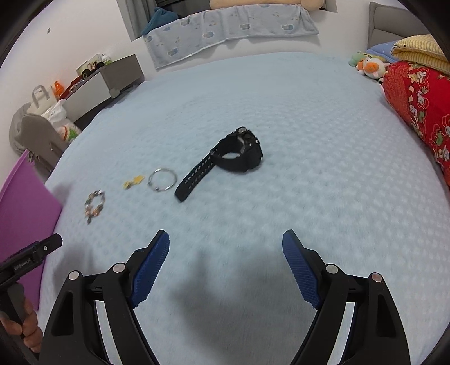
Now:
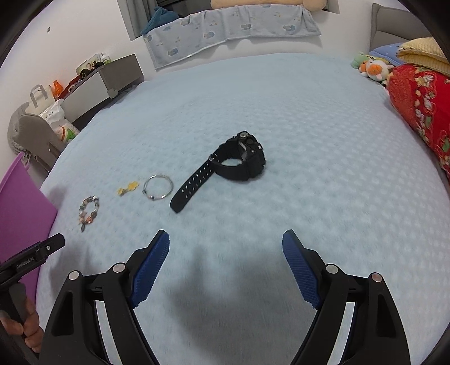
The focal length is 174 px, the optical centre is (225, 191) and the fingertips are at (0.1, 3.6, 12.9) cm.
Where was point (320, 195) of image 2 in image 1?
[313, 184]
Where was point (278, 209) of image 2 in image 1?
[274, 197]
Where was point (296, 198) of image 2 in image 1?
[291, 187]
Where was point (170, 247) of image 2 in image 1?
[173, 239]
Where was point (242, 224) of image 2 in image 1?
[241, 210]
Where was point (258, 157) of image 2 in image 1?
[255, 150]
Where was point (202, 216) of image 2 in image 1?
[205, 204]
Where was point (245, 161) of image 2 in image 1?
[243, 153]
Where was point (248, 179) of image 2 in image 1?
[246, 171]
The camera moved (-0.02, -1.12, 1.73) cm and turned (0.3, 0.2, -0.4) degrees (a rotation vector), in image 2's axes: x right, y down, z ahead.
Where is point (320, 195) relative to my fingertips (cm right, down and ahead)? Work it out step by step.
Same point in image 1: (313, 184)
Lens distortion: too large to triangulate
Estimated depth ≈ 17.9 cm
Right of the camera ≈ 10.9 cm
Down from the camera ≈ 0.4 cm
From the fingertips = (right, down, depth) - fingertips = (10.9, 0.4, 17.9) - (0.1, 3.6, 12.9) = (10.8, -3.2, 5.0) cm
Between the fingers? no
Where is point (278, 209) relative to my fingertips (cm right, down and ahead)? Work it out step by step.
Same point in image 1: (274, 197)
Lens distortion: small
With the camera's turn undone = (274, 197) rotated by (-0.3, -0.2, 0.4) degrees = (273, 198)
Disparity in y = 198 - 209 = -11 px
Pixels from centre = 198 - 191 = 7 px
Depth = (focal length × move down - pixels from centre × move ahead) / disparity = (174 × (-1.12) - 7 × 1.73) / (-11) = (-194.88 - 12.11) / (-11) = -206.99 / (-11) = 18.8 cm
Right of the camera ≈ 5.9 cm
Down from the camera ≈ 2.0 cm
From the fingertips = (right, down, depth) - fingertips = (5.9, 2.0, 18.8) - (0.1, 3.6, 12.9) = (5.8, -1.6, 5.9) cm
Between the fingers? no
